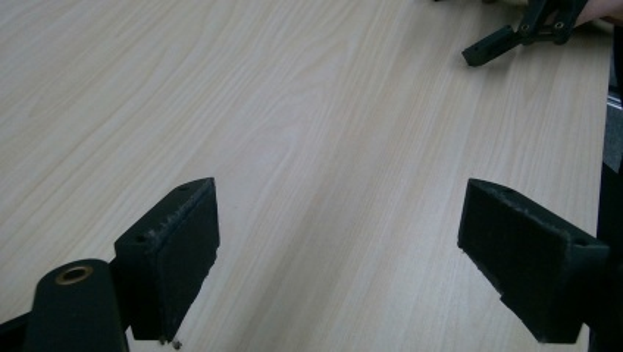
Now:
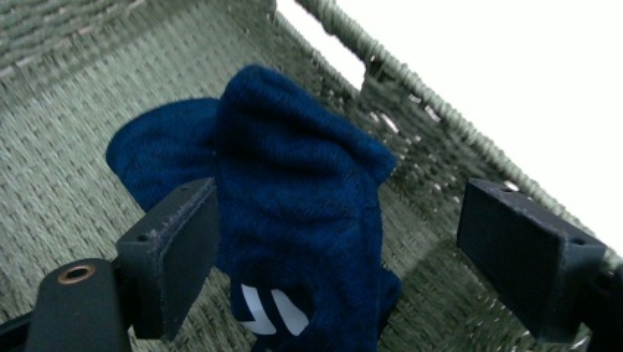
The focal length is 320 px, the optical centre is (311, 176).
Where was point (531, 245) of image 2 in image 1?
on the gripper
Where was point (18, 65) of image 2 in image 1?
out of view
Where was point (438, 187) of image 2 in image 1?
out of view
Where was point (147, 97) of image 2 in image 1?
out of view
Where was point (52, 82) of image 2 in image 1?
out of view
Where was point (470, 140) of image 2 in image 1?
out of view
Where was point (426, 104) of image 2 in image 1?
out of view
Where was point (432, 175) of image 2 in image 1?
out of view
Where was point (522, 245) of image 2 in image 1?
on the gripper
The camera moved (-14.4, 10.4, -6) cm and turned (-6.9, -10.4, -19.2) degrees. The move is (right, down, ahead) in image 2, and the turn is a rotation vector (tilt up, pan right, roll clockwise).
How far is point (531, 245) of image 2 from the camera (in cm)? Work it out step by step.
Match in image 1: it moves with the camera, so can't triangulate
Estimated depth ≈ 7.1 cm
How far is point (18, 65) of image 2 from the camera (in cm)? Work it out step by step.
Match in image 1: out of view, so can't triangulate
Estimated depth ≈ 26.9 cm
